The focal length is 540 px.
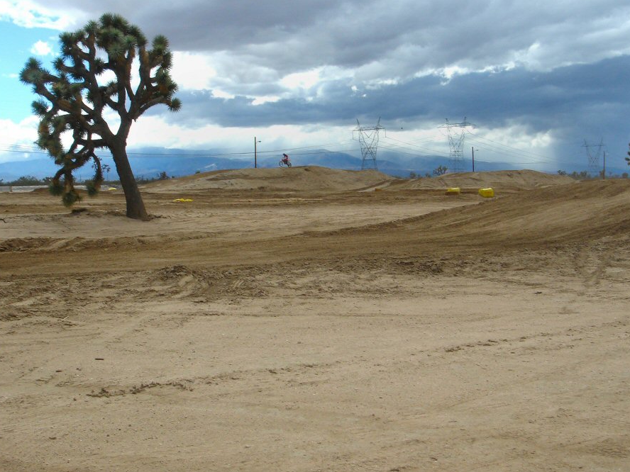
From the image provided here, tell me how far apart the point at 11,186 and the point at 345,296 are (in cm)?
4680

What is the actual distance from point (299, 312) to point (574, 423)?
375 cm

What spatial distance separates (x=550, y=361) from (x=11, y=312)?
6632mm

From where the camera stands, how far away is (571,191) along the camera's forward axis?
677 inches

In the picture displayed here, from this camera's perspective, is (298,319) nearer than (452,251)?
Yes

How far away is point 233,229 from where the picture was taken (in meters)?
16.1

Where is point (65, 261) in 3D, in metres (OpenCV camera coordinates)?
(-5.02, 0.52, 10.82)

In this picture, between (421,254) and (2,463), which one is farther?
(421,254)

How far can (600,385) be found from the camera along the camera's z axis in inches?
186

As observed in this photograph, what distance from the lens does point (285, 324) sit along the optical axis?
21.6 feet

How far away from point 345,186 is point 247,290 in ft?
137

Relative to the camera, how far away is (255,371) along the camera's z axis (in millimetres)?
5225

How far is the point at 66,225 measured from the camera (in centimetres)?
1582

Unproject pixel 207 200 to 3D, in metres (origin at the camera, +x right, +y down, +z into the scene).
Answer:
(-5.72, -1.86, 28.58)

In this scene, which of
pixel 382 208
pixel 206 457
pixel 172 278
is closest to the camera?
pixel 206 457

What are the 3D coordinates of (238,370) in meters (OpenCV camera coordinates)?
(-0.76, 1.32, 5.28)

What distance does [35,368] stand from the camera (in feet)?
18.0

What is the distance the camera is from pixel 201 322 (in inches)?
265

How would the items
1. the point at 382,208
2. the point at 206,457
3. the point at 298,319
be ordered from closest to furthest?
the point at 206,457 < the point at 298,319 < the point at 382,208

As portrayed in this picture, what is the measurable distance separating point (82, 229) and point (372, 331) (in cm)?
1190

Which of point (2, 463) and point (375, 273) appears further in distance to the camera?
point (375, 273)

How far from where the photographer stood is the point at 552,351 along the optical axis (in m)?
5.49

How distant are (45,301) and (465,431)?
617cm
